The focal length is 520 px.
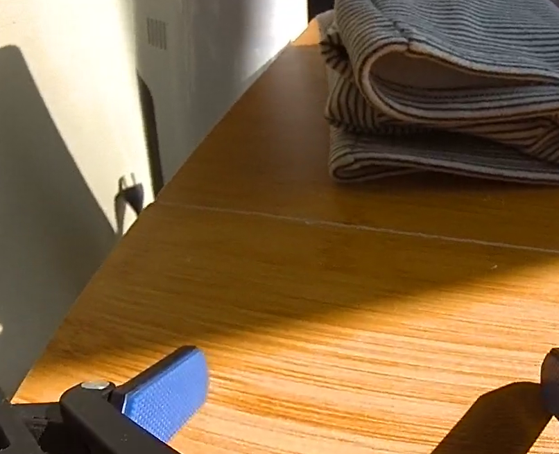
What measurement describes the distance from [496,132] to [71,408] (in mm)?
203

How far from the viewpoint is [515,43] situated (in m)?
0.211

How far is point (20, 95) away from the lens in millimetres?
429

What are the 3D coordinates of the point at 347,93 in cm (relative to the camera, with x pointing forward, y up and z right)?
(22.7, 6.0, 3.0)

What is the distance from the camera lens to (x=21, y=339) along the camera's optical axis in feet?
1.643

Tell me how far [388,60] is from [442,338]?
10.8 cm

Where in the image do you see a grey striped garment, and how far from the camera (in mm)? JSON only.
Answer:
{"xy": [483, 84], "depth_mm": 201}

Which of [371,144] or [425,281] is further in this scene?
[371,144]

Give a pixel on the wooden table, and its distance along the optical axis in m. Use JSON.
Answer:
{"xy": [442, 285], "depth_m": 0.180}

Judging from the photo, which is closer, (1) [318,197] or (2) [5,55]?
(1) [318,197]

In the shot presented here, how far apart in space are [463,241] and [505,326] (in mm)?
43

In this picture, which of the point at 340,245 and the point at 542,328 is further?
the point at 340,245

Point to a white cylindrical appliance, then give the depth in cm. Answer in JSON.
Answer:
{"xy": [220, 1], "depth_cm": 32.7}

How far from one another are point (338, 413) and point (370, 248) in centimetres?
7.2

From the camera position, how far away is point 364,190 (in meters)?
0.225

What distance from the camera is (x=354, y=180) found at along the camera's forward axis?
0.754 ft

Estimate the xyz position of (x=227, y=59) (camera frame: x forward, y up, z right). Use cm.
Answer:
(35.3, 11.7, -3.9)

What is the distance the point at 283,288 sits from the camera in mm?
187

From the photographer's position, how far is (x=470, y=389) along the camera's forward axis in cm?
14.8

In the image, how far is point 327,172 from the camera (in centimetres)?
23.7
